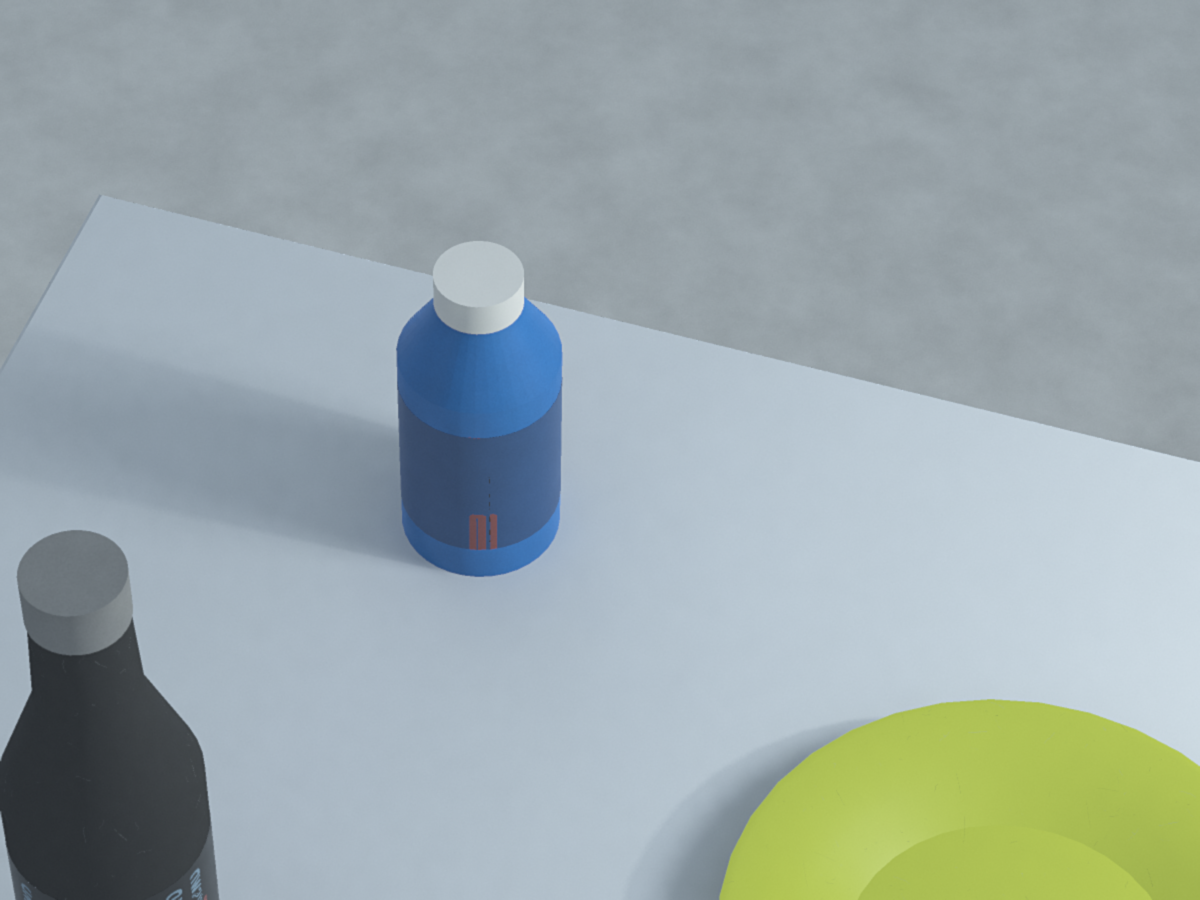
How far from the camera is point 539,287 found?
2.716m

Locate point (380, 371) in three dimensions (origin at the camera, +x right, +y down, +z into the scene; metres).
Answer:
(-0.080, -0.029, 1.385)

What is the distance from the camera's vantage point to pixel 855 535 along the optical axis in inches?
52.69

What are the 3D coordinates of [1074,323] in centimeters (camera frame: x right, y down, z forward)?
(33.7, -9.0, 270.2)

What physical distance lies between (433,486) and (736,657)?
119 mm

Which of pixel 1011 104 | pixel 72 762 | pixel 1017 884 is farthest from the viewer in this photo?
pixel 1011 104

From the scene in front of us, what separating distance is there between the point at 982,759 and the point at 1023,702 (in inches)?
0.97

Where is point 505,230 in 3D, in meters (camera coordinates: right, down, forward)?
(-0.068, -0.159, 2.752)

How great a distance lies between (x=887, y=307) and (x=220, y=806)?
1.505 m

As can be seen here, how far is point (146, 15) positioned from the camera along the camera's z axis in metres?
2.895

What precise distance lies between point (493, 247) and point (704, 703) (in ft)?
0.563

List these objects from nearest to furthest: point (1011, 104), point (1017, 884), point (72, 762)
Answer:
point (72, 762) < point (1017, 884) < point (1011, 104)

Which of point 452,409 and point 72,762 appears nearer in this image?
point 72,762

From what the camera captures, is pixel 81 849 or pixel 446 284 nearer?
pixel 81 849

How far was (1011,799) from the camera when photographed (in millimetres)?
1256

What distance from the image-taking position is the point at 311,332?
1.397 meters

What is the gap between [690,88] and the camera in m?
2.852

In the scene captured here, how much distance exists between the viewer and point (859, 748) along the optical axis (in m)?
1.256

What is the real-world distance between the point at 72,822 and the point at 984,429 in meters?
0.432

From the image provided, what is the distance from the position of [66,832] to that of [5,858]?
178 millimetres

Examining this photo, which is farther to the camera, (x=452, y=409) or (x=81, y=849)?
(x=452, y=409)

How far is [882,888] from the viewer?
123.6 cm

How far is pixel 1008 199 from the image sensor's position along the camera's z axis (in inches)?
109.51
